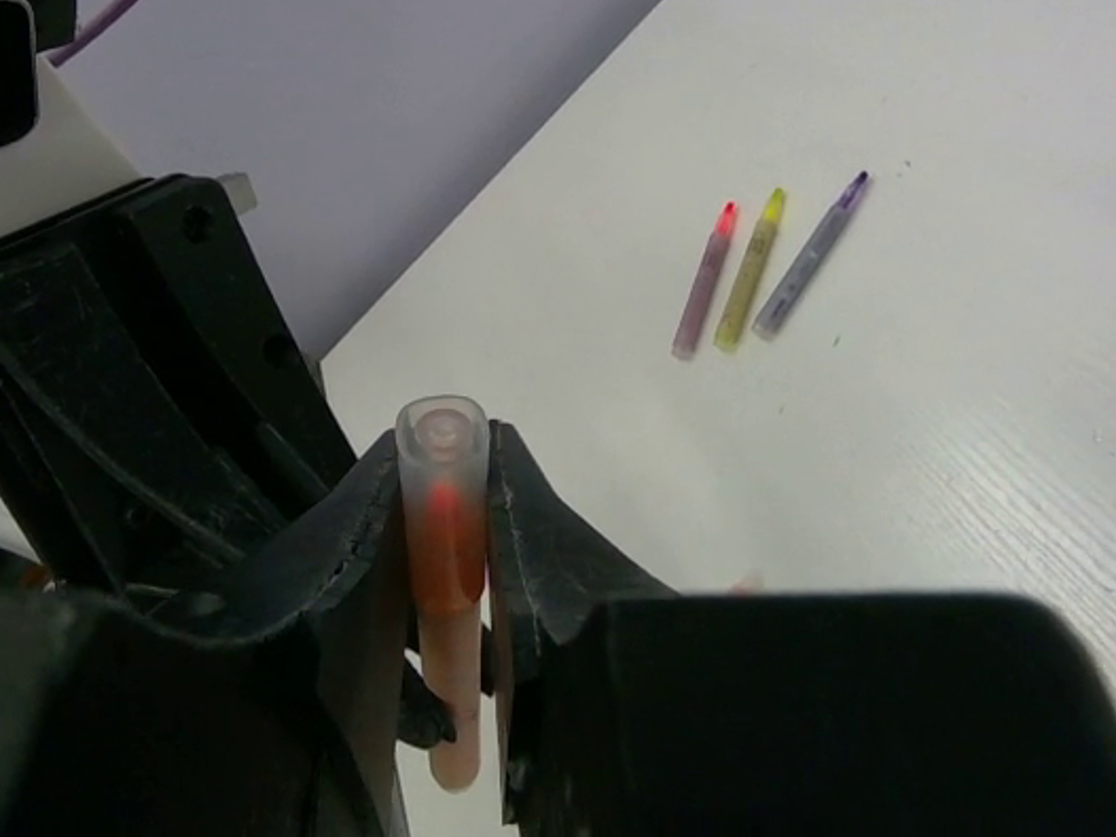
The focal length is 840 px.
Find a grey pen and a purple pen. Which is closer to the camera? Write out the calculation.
Grey pen: pixel (826, 234), depth: about 44.0 cm
Purple pen: pixel (704, 285), depth: about 48.5 cm
Depths: 44.0 < 48.5
Closer to the camera: grey pen
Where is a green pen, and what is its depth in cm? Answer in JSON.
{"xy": [765, 232], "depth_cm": 47.3}
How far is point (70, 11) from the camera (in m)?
0.170
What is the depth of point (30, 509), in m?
0.182
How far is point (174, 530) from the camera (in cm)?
18.6
